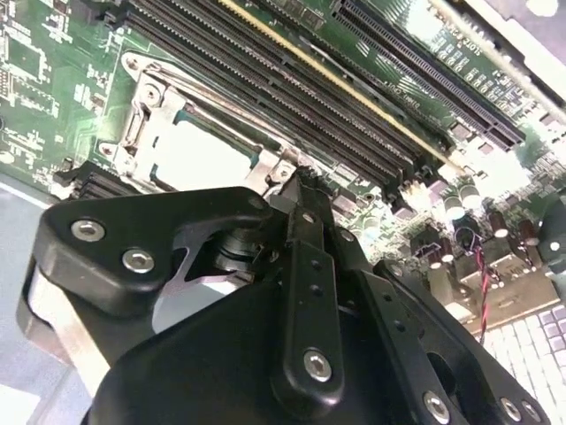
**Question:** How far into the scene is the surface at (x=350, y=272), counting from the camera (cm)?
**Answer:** Roughly 10.1 centimetres.

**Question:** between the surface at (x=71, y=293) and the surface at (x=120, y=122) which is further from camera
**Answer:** The surface at (x=120, y=122).

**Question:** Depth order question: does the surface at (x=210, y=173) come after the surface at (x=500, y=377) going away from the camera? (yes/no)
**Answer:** Yes.

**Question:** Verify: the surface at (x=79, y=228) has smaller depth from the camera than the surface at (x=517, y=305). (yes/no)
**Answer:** Yes.

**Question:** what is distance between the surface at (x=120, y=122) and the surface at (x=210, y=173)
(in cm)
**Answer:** Roughly 5.1 centimetres.

